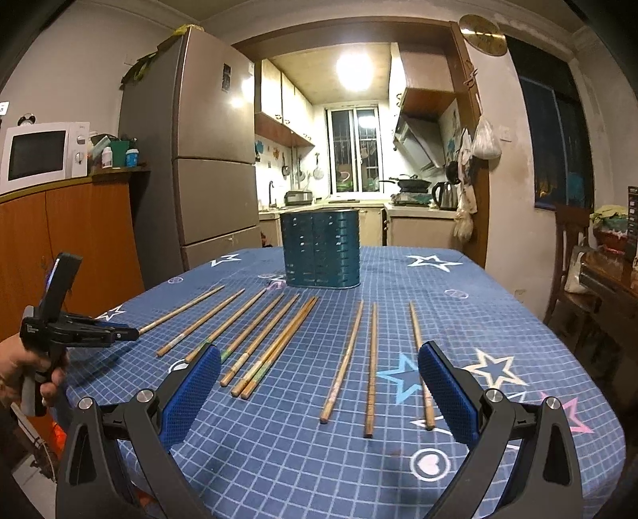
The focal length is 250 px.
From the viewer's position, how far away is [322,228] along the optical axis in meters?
0.42

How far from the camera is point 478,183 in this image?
112.9 centimetres

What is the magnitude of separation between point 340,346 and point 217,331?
162 mm

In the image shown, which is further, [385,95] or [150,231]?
[385,95]

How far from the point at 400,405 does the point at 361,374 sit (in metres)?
0.05

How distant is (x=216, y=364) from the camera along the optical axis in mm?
105

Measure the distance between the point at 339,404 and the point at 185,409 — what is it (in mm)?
144

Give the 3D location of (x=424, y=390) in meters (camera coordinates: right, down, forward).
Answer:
(0.093, 0.104, 0.184)

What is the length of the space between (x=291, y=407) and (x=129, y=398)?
17.0 cm

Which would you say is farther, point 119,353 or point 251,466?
point 119,353

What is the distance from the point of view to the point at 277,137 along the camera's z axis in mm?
2553

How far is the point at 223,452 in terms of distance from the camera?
13.3 centimetres

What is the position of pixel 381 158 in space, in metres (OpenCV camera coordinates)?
(0.901, -1.614, 3.182)

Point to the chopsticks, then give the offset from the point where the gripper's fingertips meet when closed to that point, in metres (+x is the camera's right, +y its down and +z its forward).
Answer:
[273, 346], offset (-0.052, 0.048, 0.138)

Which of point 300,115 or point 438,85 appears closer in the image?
point 438,85

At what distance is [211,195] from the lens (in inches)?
37.30

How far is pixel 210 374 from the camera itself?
0.10 m

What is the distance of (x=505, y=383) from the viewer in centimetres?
16.5
